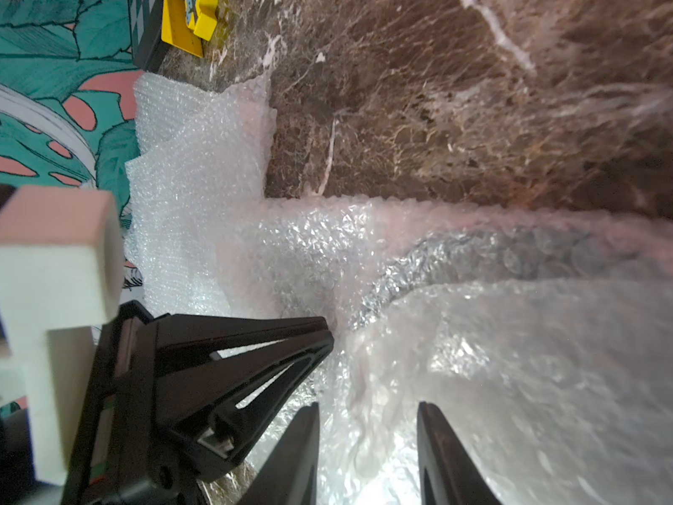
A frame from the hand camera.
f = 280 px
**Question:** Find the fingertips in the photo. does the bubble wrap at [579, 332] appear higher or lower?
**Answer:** higher

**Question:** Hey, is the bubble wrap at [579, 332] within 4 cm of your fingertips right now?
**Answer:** no

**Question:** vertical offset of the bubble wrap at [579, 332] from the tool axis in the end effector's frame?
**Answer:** up by 2.7 cm

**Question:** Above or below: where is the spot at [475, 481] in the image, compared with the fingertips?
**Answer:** below

